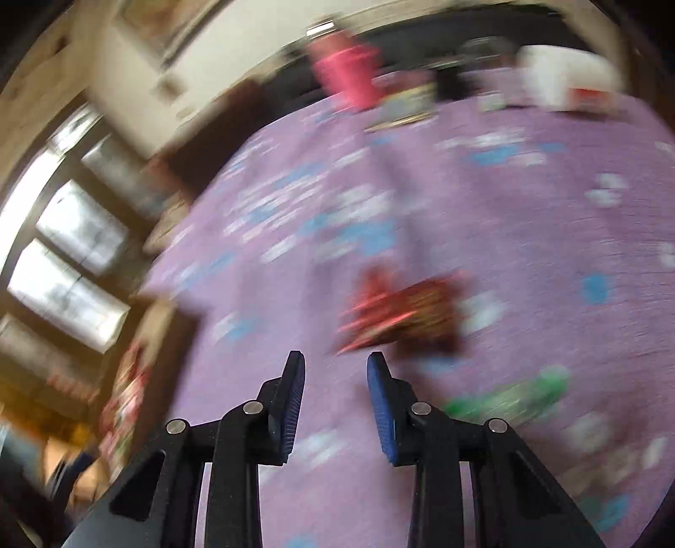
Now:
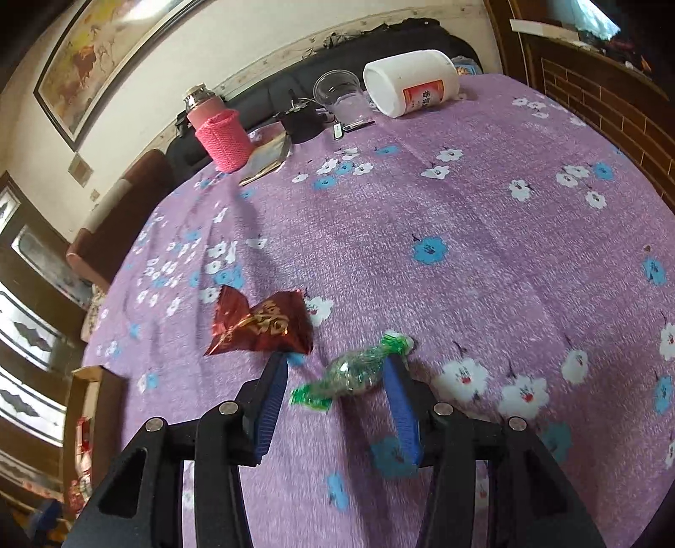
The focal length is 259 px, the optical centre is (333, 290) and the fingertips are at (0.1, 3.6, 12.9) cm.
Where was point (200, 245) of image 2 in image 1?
[315, 188]
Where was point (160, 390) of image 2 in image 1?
[244, 345]
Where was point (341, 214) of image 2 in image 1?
[507, 207]
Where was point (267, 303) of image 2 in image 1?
[423, 285]
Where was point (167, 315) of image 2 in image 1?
[266, 258]
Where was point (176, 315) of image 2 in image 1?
[279, 261]
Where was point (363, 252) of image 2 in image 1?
[530, 263]
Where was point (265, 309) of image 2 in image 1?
[422, 292]
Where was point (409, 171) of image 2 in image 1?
[576, 184]
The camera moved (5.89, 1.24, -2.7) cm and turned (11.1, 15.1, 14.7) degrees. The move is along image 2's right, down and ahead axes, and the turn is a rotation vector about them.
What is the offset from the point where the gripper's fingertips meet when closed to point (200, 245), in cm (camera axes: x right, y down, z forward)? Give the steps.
Match in image 1: (315, 188)
Lens distortion: too large to triangulate
Depth ≈ 30.0 cm
Right of the camera ≈ -17.2 cm
Down from the camera ≈ -5.8 cm
Offset = (right, down, depth) - fingertips = (-17.2, -5.8, 30.0) - (0.1, 3.6, 12.9) = (-17.3, -9.4, 17.1) cm
Between the fingers? no
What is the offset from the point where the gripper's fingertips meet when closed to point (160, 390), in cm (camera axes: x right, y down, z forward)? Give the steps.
Match in image 1: (244, 345)
Lens distortion: too large to triangulate
Depth ≈ 19.4 cm
Right of the camera ≈ -16.6 cm
Down from the camera ≈ 9.6 cm
Offset = (right, down, depth) - fingertips = (-16.6, 9.6, 19.4) - (0.1, 3.6, 12.9) = (-16.7, 6.0, 6.5) cm
Between the fingers? no
